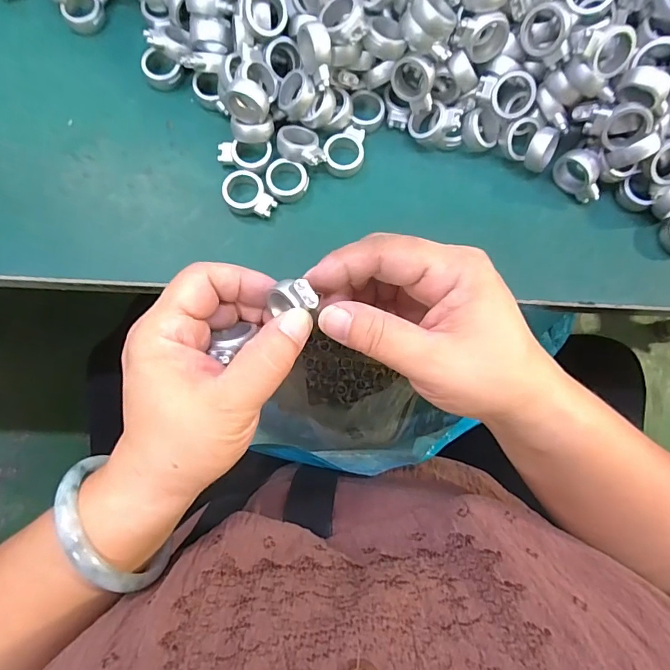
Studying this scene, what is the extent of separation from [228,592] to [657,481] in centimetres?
20.6

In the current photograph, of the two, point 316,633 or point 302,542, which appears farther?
point 302,542

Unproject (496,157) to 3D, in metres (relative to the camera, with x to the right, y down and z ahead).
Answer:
(0.107, -0.118, 0.293)

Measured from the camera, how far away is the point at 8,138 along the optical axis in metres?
0.29

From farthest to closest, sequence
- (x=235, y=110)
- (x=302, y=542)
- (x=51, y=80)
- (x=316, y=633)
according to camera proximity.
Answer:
1. (x=51, y=80)
2. (x=235, y=110)
3. (x=302, y=542)
4. (x=316, y=633)

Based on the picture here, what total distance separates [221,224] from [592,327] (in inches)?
39.27

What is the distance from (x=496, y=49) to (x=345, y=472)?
0.29 m

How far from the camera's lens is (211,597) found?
18.7cm

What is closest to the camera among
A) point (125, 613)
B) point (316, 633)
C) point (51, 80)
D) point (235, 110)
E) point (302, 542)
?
point (316, 633)

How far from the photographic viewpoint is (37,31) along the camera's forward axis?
0.30 meters

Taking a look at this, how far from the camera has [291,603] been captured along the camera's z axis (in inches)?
6.98

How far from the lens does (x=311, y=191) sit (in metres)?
0.28

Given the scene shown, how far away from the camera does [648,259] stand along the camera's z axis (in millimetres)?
285

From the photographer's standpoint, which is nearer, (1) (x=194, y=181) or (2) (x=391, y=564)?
(2) (x=391, y=564)

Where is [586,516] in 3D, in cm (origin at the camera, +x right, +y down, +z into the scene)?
(12.7, 9.2, 22.3)

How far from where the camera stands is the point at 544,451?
207 millimetres

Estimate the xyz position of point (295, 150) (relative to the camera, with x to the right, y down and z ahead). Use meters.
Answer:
(-0.025, -0.115, 0.274)

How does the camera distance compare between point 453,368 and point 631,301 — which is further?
point 631,301

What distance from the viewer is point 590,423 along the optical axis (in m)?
0.20

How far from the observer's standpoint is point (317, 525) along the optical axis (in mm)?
267

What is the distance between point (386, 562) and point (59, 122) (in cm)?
33.0

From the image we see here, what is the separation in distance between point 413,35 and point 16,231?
26.6cm

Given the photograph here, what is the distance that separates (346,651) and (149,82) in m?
0.34
